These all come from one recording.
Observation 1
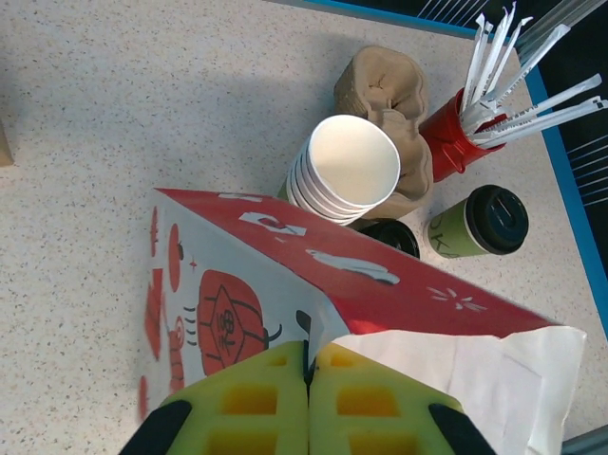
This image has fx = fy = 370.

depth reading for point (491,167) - 635 millimetres.
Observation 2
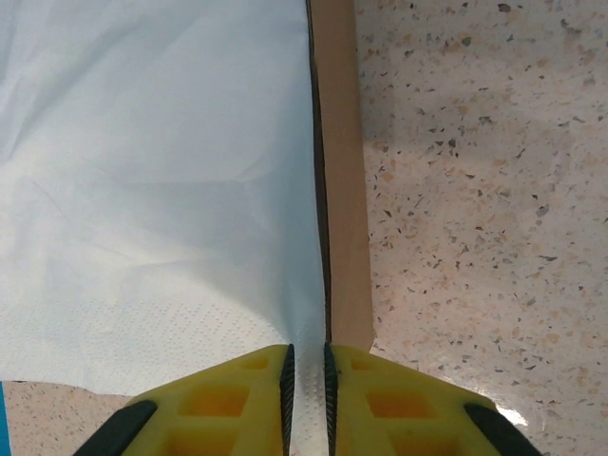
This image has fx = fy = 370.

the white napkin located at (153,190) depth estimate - 105 millimetres.
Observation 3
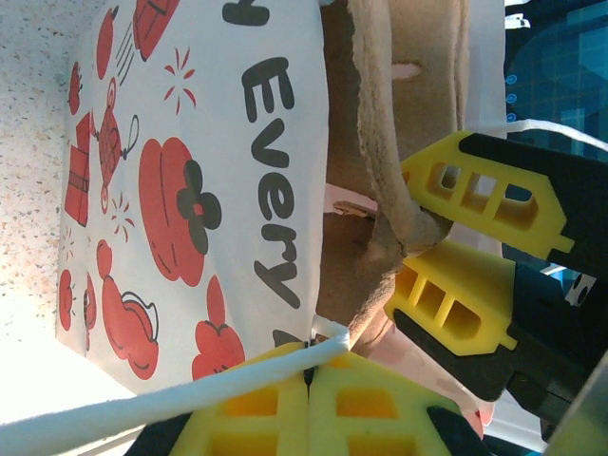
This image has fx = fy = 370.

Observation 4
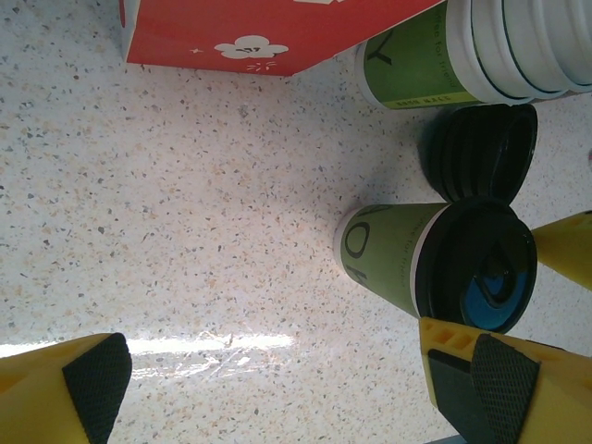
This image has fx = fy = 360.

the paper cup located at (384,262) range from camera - 223 millimetres.
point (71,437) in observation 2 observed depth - 264 millimetres.
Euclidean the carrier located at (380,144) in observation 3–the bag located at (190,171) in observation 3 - 70 millimetres.
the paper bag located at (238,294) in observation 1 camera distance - 146 millimetres.
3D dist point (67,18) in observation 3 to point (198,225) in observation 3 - 248 millimetres.
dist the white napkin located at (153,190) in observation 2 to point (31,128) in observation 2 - 47 millimetres.
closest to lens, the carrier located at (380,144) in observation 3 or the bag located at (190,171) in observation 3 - The carrier.
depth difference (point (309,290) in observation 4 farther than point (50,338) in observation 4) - 79 millimetres.
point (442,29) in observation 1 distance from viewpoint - 699 millimetres.
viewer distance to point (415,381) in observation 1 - 69 millimetres.
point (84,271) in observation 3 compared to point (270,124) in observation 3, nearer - Point (270,124) in observation 3.
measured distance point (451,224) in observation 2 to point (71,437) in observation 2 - 299 millimetres.
